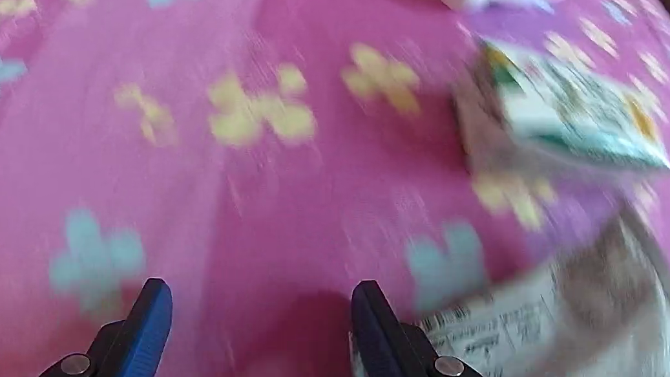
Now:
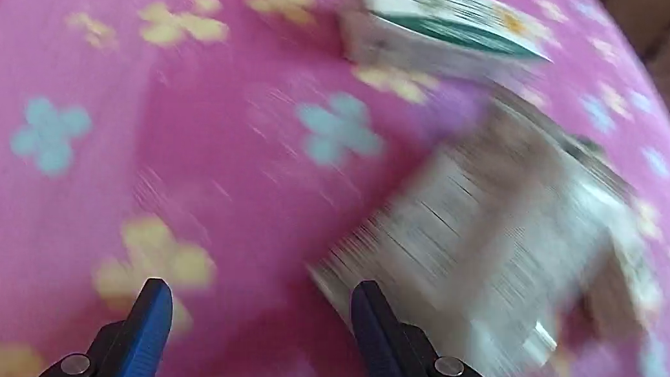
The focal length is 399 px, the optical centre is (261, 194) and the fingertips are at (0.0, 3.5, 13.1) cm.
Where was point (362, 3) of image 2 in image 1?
[491, 102]
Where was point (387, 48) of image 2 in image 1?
[514, 160]
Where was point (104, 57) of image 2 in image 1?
[160, 158]
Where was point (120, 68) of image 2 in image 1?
[181, 179]
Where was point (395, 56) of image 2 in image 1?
[518, 167]
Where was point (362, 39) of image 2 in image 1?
[485, 144]
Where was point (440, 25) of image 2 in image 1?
[576, 135]
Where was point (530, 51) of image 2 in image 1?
[661, 162]
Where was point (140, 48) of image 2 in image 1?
[206, 147]
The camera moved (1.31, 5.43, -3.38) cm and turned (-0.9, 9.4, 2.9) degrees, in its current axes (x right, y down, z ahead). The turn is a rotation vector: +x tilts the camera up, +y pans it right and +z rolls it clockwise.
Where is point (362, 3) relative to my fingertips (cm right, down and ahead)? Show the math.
Match in image 1: (491, 102)
Lens distortion: too large to triangulate
Depth by eye ≈ 17.8 cm
Right of the camera ≈ 5.0 cm
Down from the camera ≈ -9.5 cm
Offset = (right, down, depth) - fingertips = (5.0, -9.5, 17.8) - (0.0, 3.5, 13.1) = (5.0, -13.0, 4.7) cm
Would closing now pinch that exact spot? no
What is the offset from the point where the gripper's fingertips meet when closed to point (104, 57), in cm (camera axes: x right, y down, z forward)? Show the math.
Match in image 1: (160, 158)
Lens distortion: too large to triangulate
Depth by eye ≈ 18.0 cm
Right of the camera ≈ -7.8 cm
Down from the camera ≈ -6.8 cm
Offset = (right, down, depth) - fingertips = (-7.8, -6.8, 18.0) - (0.0, 3.5, 13.1) = (-7.8, -10.3, 4.9) cm
Would closing now pinch that exact spot? no
